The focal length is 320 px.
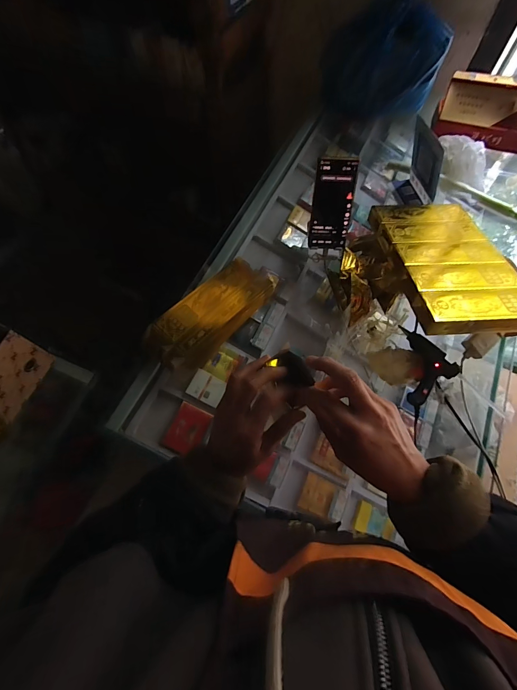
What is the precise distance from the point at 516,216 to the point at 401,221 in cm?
29.3

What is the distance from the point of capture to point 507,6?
84.0cm

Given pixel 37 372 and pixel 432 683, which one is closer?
pixel 432 683

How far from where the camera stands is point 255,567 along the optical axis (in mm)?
291

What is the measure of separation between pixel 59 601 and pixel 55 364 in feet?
1.41

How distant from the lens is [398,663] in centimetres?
18.1

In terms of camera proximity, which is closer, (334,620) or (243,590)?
(334,620)

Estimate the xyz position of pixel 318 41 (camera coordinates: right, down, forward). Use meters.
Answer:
(0.175, -0.881, 0.926)

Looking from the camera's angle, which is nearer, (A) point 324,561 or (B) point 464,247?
(A) point 324,561

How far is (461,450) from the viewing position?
0.67 meters

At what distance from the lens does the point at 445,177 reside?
728 millimetres

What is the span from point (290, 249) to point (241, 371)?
0.47 metres

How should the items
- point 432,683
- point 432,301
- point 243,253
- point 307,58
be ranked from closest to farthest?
point 432,683 < point 432,301 < point 243,253 < point 307,58

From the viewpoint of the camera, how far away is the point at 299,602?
0.704 ft

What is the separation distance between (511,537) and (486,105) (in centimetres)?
93.1

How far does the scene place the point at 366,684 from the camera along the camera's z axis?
0.565 feet

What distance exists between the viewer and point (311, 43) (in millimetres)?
932

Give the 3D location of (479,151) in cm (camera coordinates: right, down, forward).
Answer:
(48.7, -42.6, 70.3)

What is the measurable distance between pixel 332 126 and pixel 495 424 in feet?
2.79

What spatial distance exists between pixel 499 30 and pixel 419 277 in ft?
3.03

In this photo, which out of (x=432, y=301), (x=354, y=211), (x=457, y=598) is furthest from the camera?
(x=354, y=211)

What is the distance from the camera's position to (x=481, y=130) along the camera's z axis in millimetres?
768

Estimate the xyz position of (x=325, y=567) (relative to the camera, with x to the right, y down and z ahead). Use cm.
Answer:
(5.3, 17.4, 25.3)
